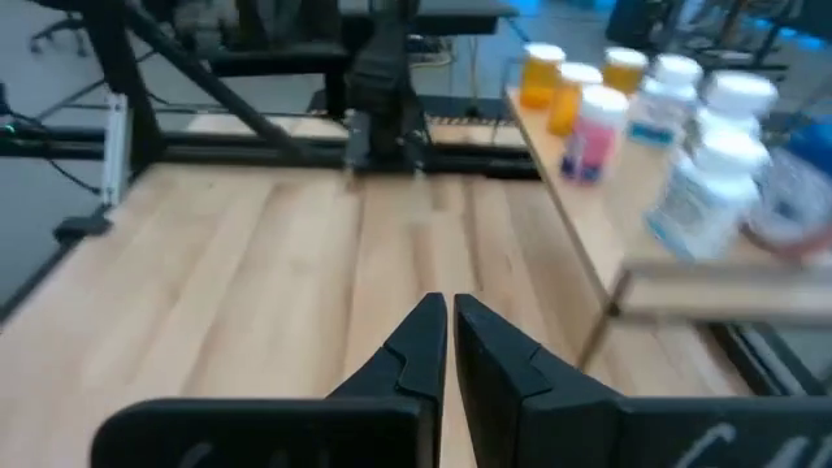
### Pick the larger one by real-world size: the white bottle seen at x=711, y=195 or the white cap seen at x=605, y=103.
The white bottle

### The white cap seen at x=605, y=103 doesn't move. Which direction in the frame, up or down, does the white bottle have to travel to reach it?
Up

